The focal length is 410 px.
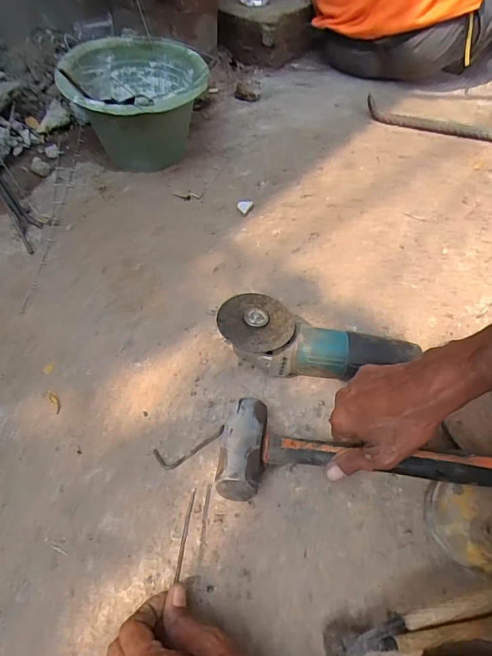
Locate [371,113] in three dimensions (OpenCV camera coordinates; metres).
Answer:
(0.309, -0.531, 1.014)

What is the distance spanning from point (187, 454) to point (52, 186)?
2.005 ft

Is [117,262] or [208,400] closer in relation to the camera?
[208,400]

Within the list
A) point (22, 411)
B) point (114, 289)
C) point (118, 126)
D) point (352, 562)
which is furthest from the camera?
point (118, 126)

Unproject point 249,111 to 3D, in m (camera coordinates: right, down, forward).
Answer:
(0.007, -0.531, 1.005)

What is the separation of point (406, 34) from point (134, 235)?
87.8 centimetres

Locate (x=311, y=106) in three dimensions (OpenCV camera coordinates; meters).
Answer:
(0.167, -0.568, 1.048)

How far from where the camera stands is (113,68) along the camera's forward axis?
0.842m

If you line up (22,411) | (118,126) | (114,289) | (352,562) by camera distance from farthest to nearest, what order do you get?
(118,126) → (114,289) → (22,411) → (352,562)

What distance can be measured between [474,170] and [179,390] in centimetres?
82.0

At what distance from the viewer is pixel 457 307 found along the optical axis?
648mm

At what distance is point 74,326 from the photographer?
1.975 feet

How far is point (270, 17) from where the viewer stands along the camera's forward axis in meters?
1.099

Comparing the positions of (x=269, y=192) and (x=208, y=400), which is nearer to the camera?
(x=208, y=400)

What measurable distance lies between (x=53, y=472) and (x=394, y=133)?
0.993 m

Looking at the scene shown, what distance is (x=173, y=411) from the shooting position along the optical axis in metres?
0.523

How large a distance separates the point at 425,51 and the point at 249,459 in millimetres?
1148

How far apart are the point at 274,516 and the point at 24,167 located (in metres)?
0.805

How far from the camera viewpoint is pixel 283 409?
53.3cm

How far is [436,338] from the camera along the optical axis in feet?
2.003

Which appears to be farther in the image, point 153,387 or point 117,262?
point 117,262

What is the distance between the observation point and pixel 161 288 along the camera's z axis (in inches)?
25.51

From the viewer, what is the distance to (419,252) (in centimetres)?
72.5
